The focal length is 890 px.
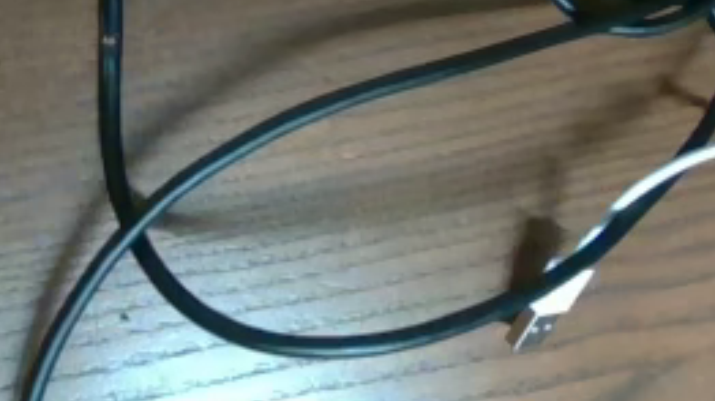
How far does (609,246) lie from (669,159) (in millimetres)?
35

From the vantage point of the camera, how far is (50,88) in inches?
7.46

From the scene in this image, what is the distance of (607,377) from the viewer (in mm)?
243

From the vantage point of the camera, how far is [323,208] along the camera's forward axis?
0.696 feet

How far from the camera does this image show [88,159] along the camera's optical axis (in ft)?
0.638

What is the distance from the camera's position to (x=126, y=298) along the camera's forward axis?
0.663 ft

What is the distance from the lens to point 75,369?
0.662ft

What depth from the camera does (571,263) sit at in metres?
0.220

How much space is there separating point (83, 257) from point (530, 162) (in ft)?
0.364

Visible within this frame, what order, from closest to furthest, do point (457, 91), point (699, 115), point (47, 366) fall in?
point (47, 366)
point (457, 91)
point (699, 115)

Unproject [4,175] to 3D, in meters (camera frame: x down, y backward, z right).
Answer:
(-0.005, -0.190, -0.076)

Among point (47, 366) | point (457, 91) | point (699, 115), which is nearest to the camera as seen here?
point (47, 366)

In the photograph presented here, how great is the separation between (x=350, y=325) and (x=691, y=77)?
112 mm

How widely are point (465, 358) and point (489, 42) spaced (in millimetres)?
80

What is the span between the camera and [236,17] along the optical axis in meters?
0.199

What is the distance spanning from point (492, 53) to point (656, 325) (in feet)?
0.297

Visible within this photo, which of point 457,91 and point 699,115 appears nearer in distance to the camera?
point 457,91

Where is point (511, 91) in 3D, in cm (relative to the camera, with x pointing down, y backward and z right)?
(-2.8, -22.1, 3.9)

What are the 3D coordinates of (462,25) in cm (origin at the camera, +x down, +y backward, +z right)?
(-4.3, -21.5, 2.6)

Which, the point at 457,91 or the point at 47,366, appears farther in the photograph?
the point at 457,91

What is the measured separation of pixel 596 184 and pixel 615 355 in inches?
1.87

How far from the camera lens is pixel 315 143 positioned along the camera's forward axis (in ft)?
0.686
